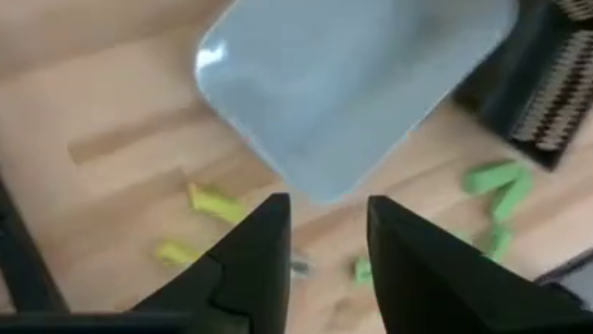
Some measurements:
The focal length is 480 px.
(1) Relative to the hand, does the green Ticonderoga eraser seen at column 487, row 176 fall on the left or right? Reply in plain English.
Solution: In this image, the green Ticonderoga eraser seen at column 487, row 176 sits on the gripper's right.
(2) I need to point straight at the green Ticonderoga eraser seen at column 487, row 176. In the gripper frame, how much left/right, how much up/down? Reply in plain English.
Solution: To center the green Ticonderoga eraser seen at column 487, row 176 on the tool axis, the gripper moves 17.3 centimetres to the right and 13.5 centimetres down.
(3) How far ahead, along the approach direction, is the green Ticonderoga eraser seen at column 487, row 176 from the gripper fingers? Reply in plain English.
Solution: The fingertips would draw level with the green Ticonderoga eraser seen at column 487, row 176 after a forward move of 30.2 centimetres.
